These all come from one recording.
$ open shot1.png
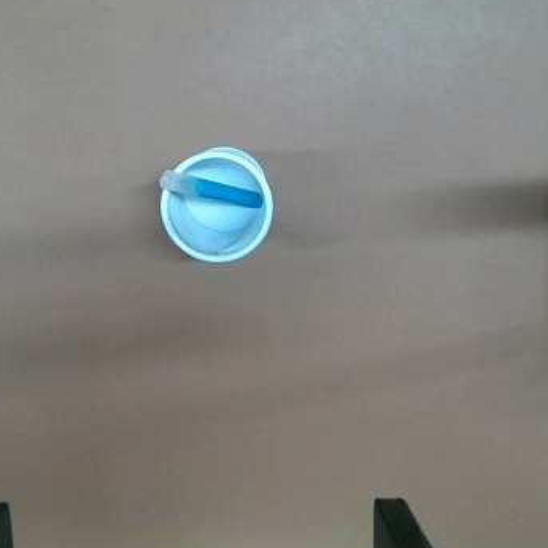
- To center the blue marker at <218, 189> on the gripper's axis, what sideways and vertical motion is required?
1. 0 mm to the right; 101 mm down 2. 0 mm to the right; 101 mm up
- 2
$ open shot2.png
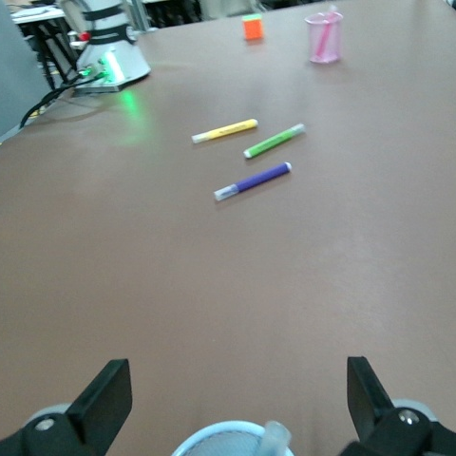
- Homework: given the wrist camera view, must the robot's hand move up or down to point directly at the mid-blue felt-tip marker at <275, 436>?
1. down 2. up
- 1
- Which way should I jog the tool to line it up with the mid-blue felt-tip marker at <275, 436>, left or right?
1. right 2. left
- 1
